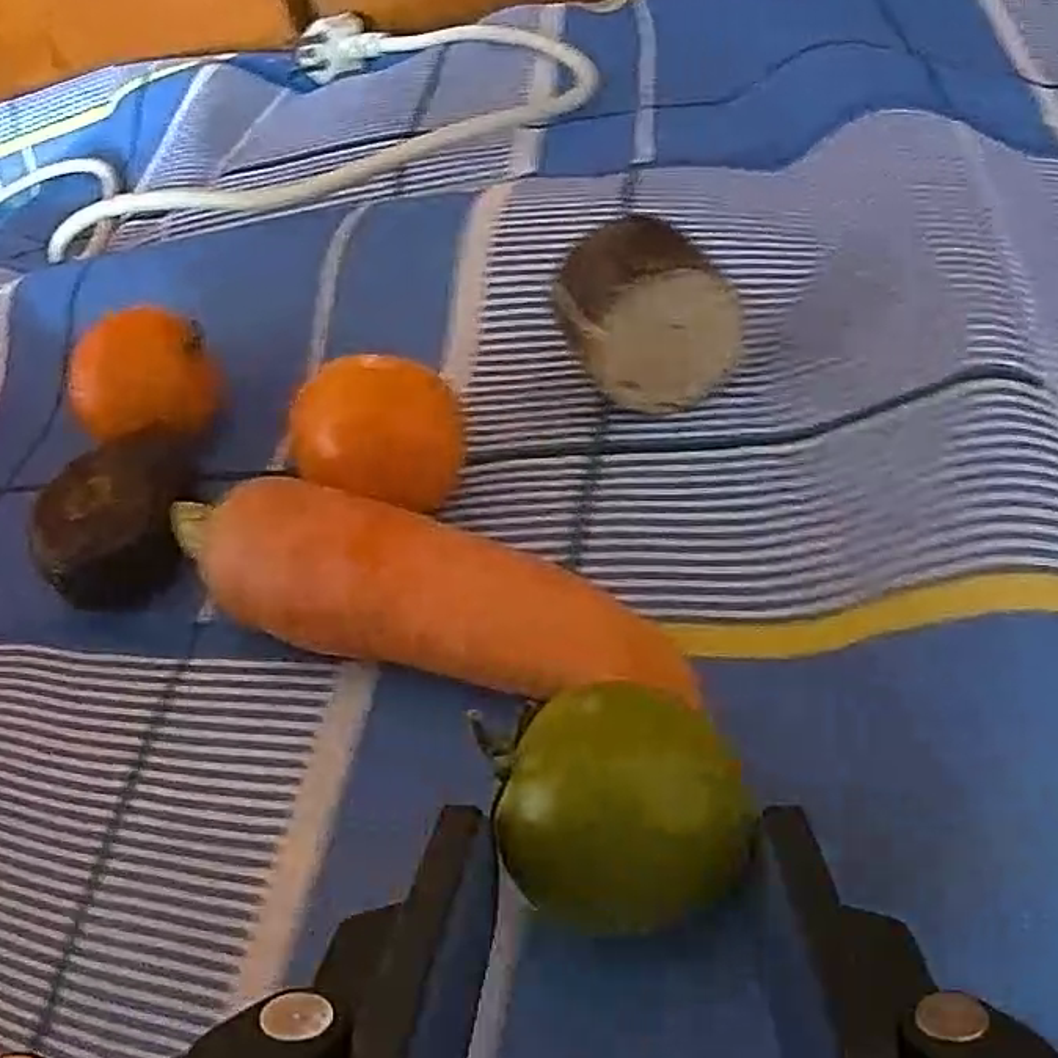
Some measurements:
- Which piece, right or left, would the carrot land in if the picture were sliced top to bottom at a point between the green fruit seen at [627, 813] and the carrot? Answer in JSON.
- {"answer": "left"}
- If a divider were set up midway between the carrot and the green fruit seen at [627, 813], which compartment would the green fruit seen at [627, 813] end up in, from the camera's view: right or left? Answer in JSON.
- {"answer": "right"}
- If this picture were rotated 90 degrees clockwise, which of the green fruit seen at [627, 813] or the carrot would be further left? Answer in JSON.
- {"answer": "the green fruit"}
